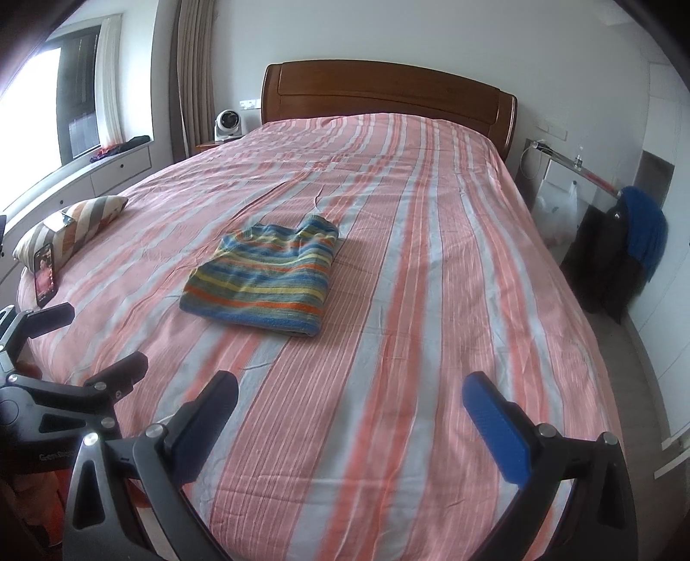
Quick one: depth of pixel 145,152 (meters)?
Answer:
It's roughly 1.322 metres from the lens.
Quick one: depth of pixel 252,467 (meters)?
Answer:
It's roughly 0.197 metres from the lens.
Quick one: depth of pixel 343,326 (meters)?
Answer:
It's roughly 0.334 metres from the lens.
